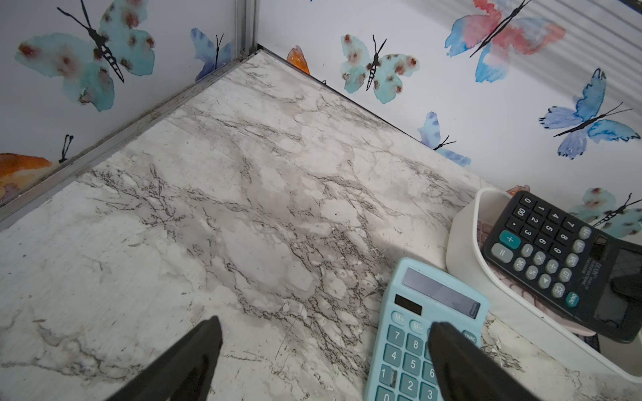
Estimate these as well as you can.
Teleop here — fingers closer to the white storage box near [511, 308] or the light blue calculator near [426, 297]?
The light blue calculator

What is the distance between the camera and the black calculator near [565, 259]? Roughly is fine.
About 0.27 meters

In order to align with the black calculator near [565, 259], should the arm translate left or right?
Right

